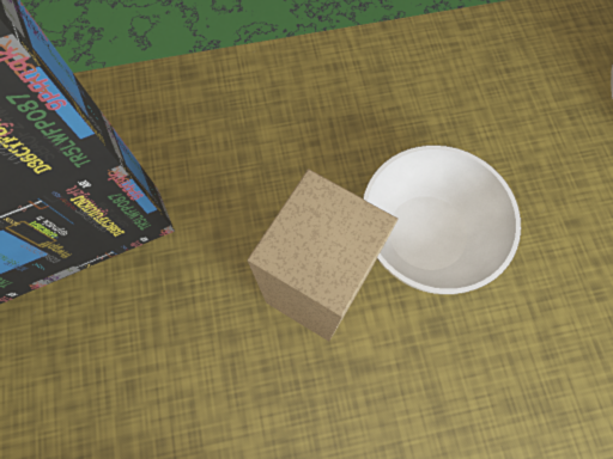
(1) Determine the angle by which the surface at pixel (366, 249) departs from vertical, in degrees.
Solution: 90°
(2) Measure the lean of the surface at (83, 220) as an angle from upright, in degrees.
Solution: 0°
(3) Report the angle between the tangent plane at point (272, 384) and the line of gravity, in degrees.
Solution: 90°
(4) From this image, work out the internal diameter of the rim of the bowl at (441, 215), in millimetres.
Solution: 110 millimeters
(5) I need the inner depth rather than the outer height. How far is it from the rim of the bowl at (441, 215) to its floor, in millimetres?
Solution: 39 millimeters
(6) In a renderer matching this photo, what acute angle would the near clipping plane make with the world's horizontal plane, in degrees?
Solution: 19°
